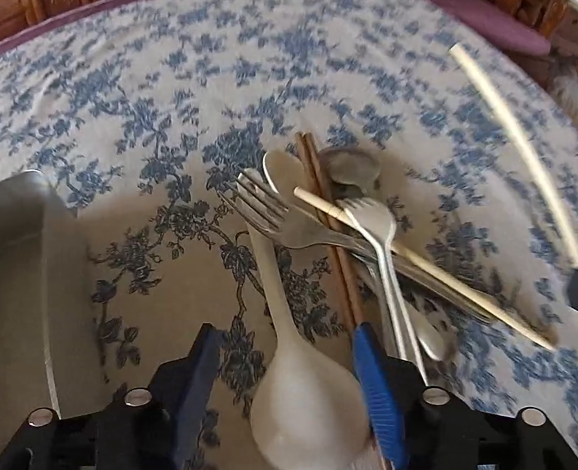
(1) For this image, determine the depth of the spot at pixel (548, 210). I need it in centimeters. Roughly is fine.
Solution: Looks like 23 cm.
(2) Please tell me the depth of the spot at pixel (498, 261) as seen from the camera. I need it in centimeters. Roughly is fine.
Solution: The camera is 20 cm from the spot at pixel (498, 261).
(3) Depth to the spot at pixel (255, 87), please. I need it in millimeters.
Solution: About 288 mm.
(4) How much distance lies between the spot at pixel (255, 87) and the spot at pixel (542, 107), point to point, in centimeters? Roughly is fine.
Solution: It comes to 35 cm.
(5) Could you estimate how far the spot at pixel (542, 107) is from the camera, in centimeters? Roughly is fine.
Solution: It's roughly 33 cm from the lens.
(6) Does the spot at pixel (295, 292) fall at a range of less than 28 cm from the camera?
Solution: yep
